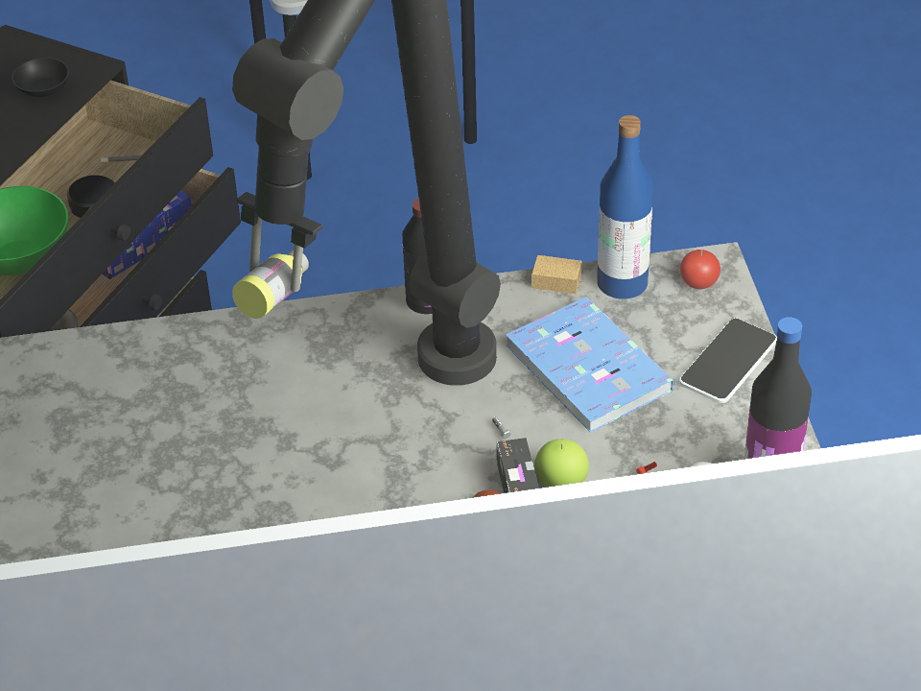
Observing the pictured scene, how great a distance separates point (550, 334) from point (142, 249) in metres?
0.952

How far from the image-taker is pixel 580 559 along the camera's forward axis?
2151 millimetres

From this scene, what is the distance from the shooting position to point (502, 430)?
276.1 centimetres

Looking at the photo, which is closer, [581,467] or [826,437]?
[581,467]

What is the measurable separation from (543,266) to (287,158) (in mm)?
744

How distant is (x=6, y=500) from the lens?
270.2 cm

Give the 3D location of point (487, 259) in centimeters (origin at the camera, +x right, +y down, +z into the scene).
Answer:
(5.7, -17.9, 415.9)

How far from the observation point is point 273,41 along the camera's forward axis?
7.504 ft

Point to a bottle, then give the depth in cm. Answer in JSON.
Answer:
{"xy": [266, 285], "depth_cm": 240.2}

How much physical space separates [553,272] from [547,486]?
0.420 meters

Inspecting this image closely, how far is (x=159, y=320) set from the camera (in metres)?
2.950

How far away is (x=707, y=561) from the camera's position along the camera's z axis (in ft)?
7.184

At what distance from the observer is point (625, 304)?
9.681 feet

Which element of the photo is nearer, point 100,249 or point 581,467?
point 581,467

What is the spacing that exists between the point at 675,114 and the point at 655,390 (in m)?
1.804

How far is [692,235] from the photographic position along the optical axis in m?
4.198

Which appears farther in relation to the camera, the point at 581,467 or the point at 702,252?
the point at 702,252

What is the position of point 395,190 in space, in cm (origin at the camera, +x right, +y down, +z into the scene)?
(-14.0, -33.6, 432.6)
